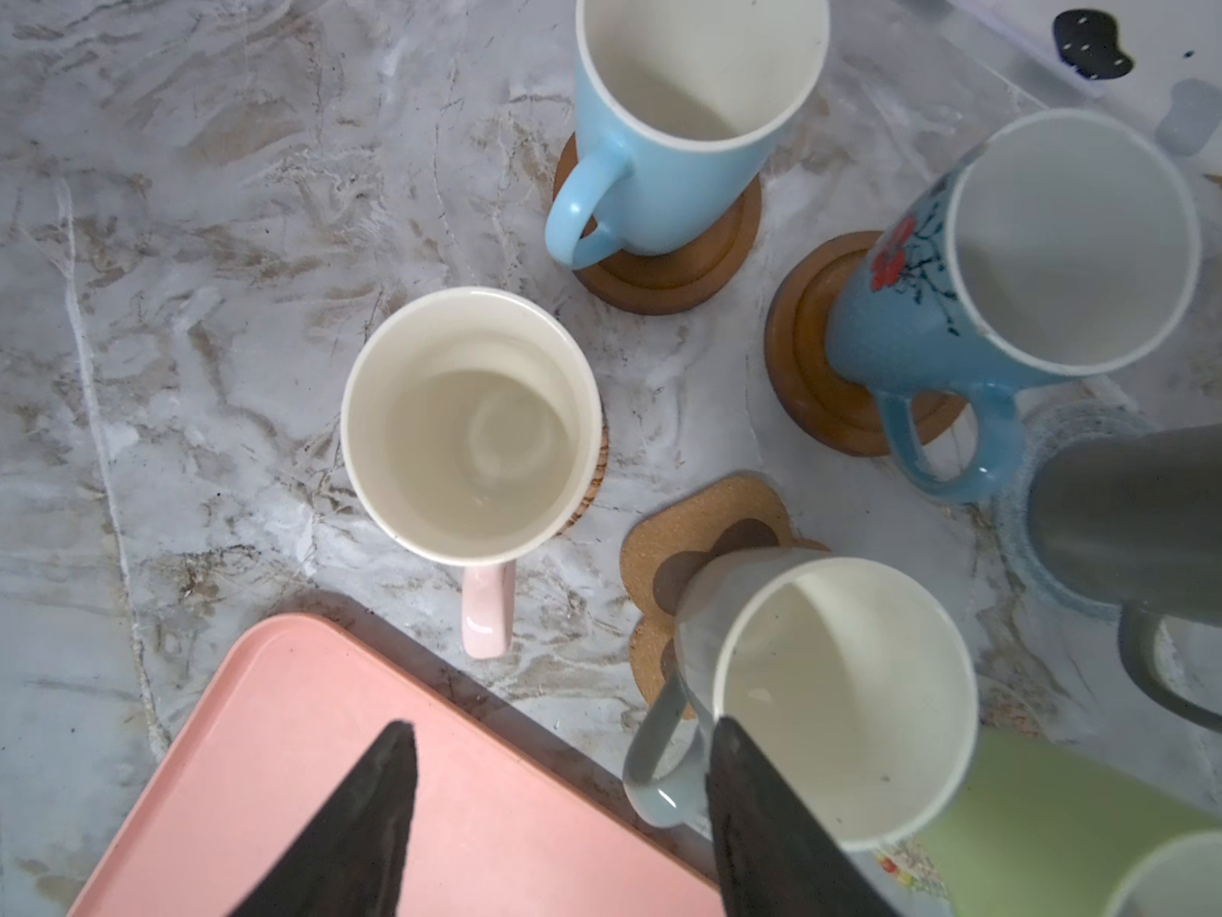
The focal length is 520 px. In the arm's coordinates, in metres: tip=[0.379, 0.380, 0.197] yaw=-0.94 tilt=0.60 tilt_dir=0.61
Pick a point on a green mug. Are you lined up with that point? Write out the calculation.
Green mug: at (1055, 838)
Going straight down, the gripper lands at: (561, 609)
Offset right in the image ≈ 0.166 m
Offset up in the image ≈ -0.058 m
Image right, in the arm's axes = (cos(yaw), sin(yaw)) = (cos(-0.94), sin(-0.94)) = (0.590, -0.808)
Image up, in the arm's axes = (-sin(yaw), cos(yaw)) = (0.808, 0.590)
Move = offset right · image right + offset up · image up = 0.166 · (0.590, -0.808) + (-0.058) · (0.808, 0.590) = (0.051, -0.168) m
New position = tip + move = (0.379, 0.380) + (0.051, -0.168) = (0.430, 0.212) m
Length of the move = √(0.051² + (-0.168)²) = 0.176 m
Lined up (within 0.02 m)? 0.176 ≥ 0.02, so no
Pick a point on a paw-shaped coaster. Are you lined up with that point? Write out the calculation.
Paw-shaped coaster: at (734, 517)
Going straight down, the gripper lands at: (561, 609)
Offset right in the image ≈ 0.087 m
Offset up in the image ≈ 0.043 m
Image right, in the arm's axes = (cos(yaw), sin(yaw)) = (cos(-0.94), sin(-0.94)) = (0.590, -0.808)
Image up, in the arm's axes = (-sin(yaw), cos(yaw)) = (0.808, 0.590)
Move = offset right · image right + offset up · image up = 0.087 · (0.590, -0.808) + 0.043 · (0.808, 0.590) = (0.086, -0.045) m
New position = tip + move = (0.379, 0.380) + (0.086, -0.045) = (0.465, 0.335) m
Length of the move = √(0.086² + (-0.045)²) = 0.097 m
Lined up (within 0.02 m)? 0.097 ≥ 0.02, so no
